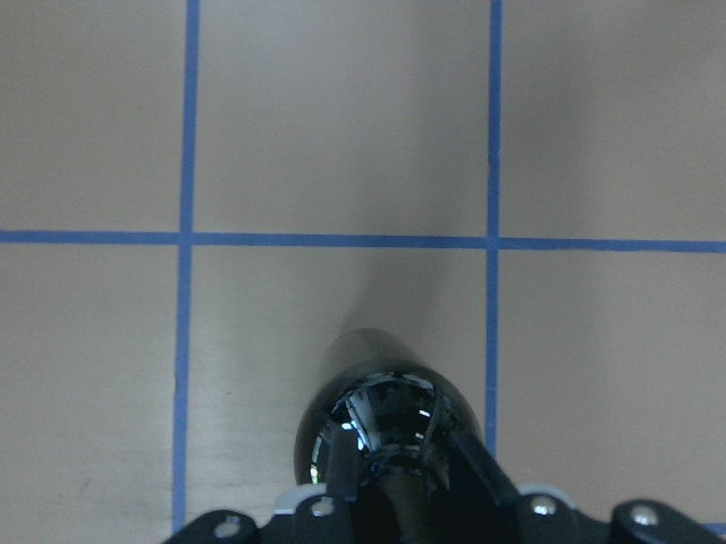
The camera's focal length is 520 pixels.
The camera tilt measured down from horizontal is 85 degrees.
